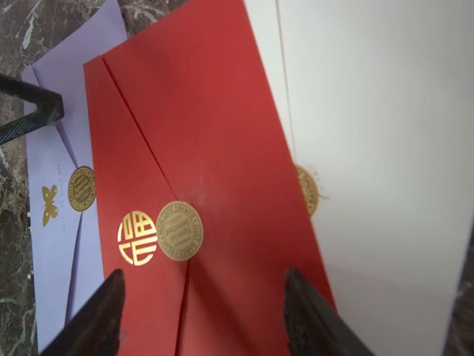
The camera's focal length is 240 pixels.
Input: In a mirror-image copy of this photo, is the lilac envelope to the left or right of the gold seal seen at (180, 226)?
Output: Right.
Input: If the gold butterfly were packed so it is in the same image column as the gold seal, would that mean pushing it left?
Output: No.
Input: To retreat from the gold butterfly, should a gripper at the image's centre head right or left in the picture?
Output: Right.
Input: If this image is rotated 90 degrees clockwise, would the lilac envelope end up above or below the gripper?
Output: Above.
